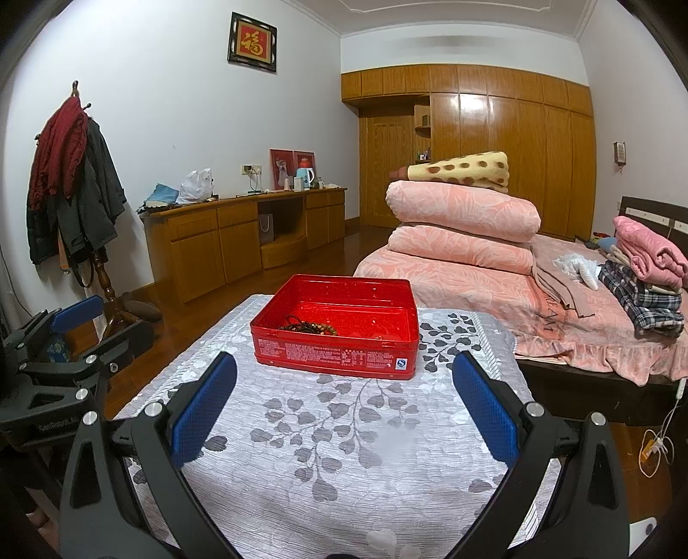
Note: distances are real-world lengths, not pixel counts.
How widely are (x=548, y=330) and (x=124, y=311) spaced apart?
2061mm

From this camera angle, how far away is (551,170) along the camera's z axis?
2263 millimetres

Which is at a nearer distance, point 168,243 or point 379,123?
point 168,243

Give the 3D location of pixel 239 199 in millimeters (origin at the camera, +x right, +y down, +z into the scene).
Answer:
(-752, -588, 1718)

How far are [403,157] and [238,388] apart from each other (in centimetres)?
394.4

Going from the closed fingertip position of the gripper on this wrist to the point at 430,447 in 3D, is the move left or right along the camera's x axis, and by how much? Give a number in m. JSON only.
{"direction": "right", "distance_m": 0.094}

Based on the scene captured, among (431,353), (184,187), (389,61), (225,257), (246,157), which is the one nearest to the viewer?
(431,353)

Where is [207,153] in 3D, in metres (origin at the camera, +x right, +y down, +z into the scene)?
(-1.146, -1.068, 1.787)

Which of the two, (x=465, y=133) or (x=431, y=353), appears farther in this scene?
(x=465, y=133)

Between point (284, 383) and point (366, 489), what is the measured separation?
7.54 inches

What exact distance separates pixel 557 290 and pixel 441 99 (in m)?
3.08

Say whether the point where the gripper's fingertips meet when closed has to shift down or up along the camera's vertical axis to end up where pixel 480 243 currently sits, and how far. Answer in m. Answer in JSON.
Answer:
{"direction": "up", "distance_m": 0.188}

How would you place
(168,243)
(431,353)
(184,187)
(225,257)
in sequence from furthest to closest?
(225,257) → (184,187) → (168,243) → (431,353)

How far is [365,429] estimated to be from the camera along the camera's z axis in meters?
0.28

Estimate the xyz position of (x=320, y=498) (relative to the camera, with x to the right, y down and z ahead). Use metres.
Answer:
(-0.024, 0.207, 0.189)

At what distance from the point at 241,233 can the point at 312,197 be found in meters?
0.92

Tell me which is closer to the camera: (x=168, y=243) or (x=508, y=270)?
(x=508, y=270)

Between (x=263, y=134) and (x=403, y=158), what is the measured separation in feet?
7.11

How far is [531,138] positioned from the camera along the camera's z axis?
224.8cm

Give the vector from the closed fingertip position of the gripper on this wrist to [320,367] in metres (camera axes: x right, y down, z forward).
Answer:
(-0.036, 0.086, 0.237)

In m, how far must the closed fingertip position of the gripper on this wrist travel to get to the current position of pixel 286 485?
0.19

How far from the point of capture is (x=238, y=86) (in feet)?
5.92

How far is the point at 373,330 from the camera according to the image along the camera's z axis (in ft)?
1.58

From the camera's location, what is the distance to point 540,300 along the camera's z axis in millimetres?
706

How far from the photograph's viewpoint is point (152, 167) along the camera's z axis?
1.40 m

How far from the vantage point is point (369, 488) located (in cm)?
20.0

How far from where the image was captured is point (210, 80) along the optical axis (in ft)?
5.04
